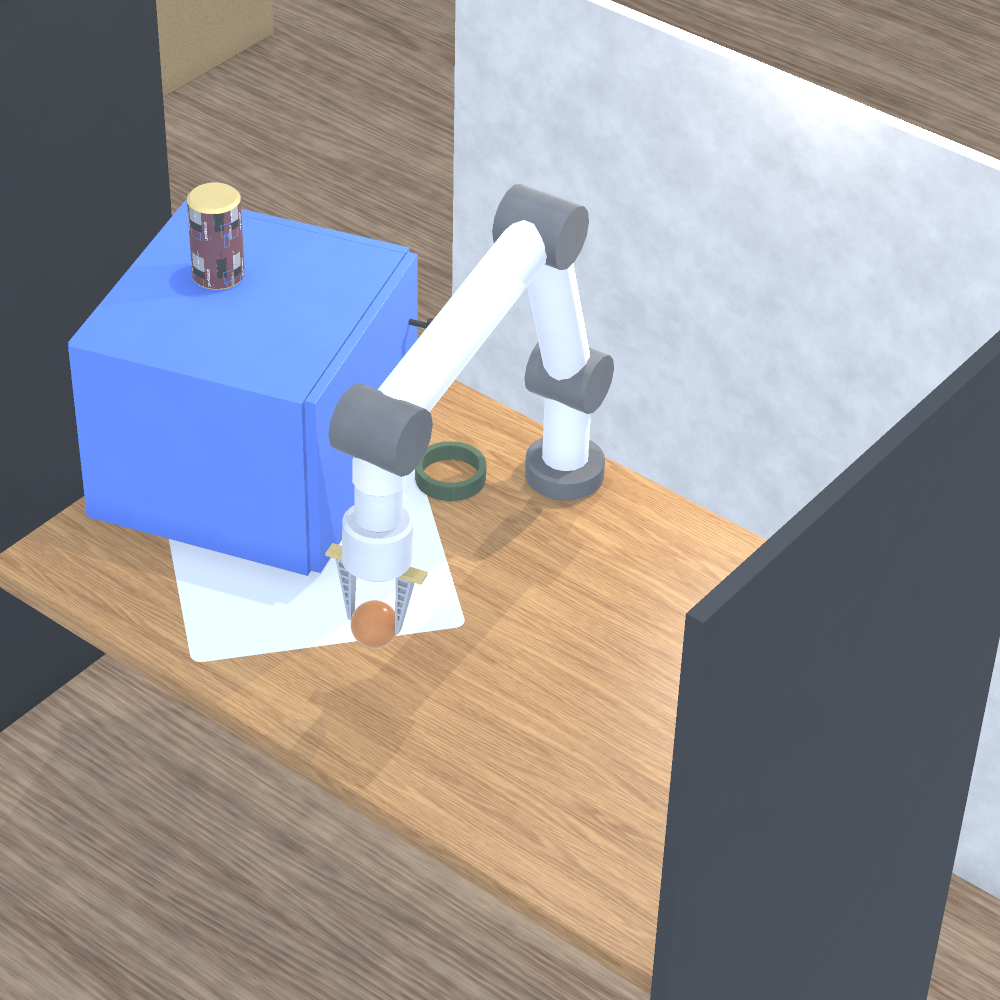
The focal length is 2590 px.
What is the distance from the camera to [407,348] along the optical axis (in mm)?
3365

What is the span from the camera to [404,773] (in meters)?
2.995

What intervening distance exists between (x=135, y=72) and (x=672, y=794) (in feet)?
4.996

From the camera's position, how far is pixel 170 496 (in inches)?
127.81

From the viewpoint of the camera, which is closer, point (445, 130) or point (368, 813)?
point (368, 813)

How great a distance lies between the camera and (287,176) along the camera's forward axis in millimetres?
5206

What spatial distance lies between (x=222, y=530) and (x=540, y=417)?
792 mm

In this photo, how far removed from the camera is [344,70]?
5518 millimetres

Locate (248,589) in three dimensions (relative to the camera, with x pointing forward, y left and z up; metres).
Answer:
(3.227, 0.313, -0.111)

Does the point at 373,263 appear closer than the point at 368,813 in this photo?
No

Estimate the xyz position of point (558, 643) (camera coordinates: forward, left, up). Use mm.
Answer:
(3166, -71, -175)

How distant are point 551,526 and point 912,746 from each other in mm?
560

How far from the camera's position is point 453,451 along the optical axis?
11.215 ft

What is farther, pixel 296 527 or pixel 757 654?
pixel 296 527

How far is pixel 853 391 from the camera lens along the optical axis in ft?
11.372

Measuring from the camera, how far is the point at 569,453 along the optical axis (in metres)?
3.342

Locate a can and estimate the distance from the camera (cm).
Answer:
(216, 236), 318.2 cm

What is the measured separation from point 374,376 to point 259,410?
0.213 m

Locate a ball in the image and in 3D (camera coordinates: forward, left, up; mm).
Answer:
(373,624), at (3018, 147, -145)
